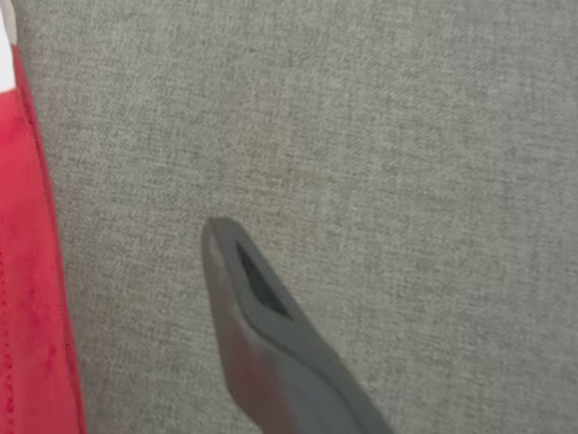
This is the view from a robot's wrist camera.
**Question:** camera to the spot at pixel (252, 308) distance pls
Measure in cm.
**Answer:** approximately 9.3 cm

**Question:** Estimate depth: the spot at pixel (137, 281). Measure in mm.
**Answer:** approximately 135 mm

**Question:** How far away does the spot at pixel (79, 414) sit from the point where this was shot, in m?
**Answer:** approximately 0.124 m

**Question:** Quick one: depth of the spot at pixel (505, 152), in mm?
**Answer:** approximately 155 mm

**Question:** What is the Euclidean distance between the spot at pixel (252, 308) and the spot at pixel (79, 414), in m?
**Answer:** approximately 0.058 m

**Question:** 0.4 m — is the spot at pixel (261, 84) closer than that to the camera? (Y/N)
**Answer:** Y

